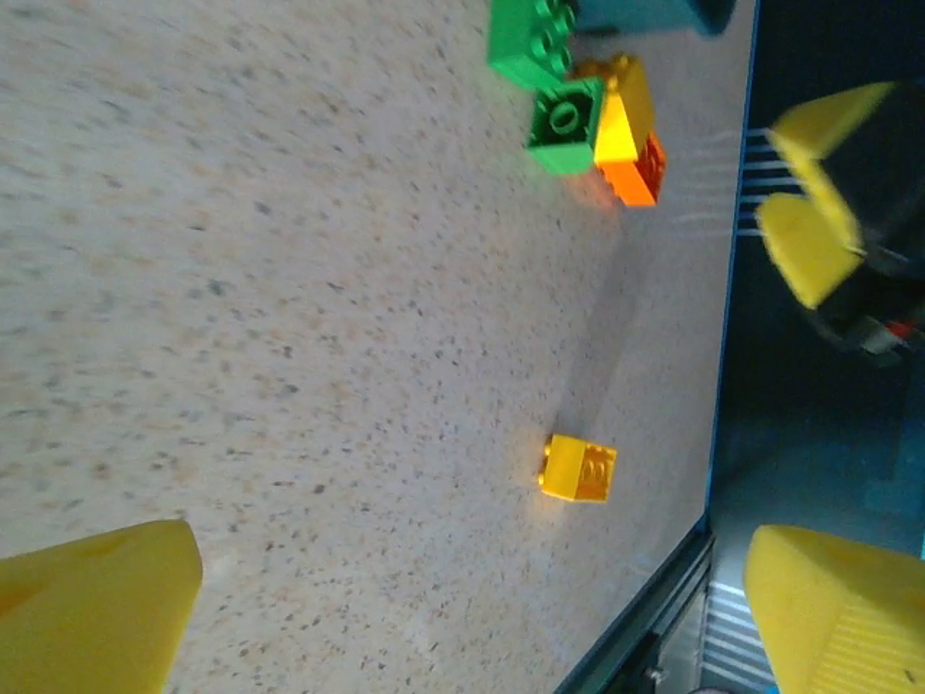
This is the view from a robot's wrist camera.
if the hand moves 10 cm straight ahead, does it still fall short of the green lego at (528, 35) Yes.
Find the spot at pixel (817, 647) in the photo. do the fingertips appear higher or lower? Higher.
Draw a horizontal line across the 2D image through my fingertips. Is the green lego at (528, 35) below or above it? Above.
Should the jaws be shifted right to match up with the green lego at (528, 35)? Yes.
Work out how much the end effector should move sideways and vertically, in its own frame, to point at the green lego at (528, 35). 2.1 cm to the right and 8.2 cm up.
